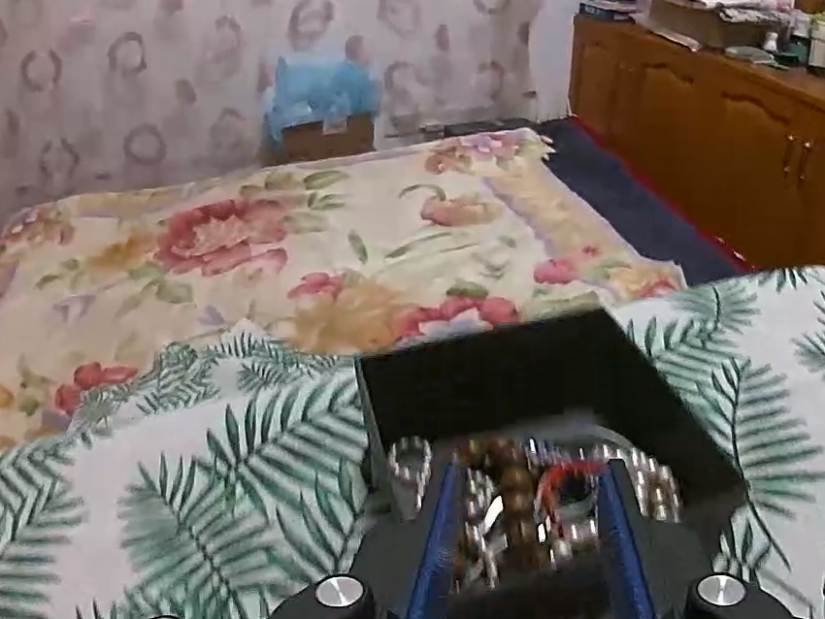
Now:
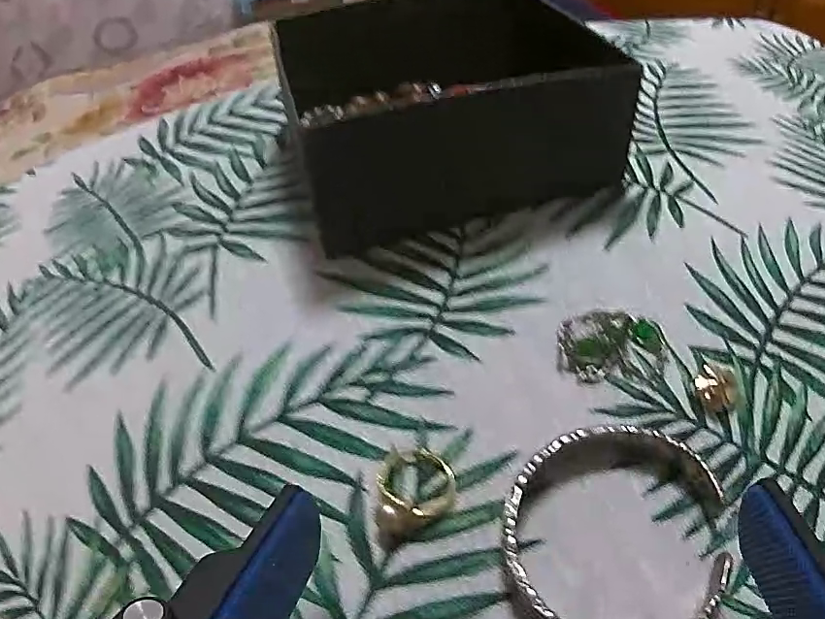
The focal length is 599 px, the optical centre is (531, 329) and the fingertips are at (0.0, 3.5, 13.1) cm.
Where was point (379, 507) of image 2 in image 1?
out of view
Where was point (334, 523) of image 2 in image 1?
out of view
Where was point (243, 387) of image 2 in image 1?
out of view
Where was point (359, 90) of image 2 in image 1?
[447, 431]
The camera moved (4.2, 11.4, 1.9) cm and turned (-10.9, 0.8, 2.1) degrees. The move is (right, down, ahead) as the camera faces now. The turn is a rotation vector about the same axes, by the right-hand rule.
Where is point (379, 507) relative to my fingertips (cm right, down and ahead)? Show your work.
In image 1: out of view, so can't triangulate
Depth ~ 14.7 cm
Right of the camera ~ -3.9 cm
Down from the camera ~ 4.6 cm
From the fingertips = (right, down, depth) - fingertips = (-3.9, 4.6, 14.7) - (0.0, 3.5, 13.1) = (-3.9, 1.1, 1.6) cm
Between the fingers? maybe
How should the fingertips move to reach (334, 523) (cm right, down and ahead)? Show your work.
In image 1: out of view, so can't triangulate
Depth ~ 14.4 cm
Right of the camera ~ -5.1 cm
Down from the camera ~ 5.0 cm
From the fingertips = (right, down, depth) - fingertips = (-5.1, 5.0, 14.4) - (0.0, 3.5, 13.1) = (-5.1, 1.5, 1.3) cm
Between the fingers? no
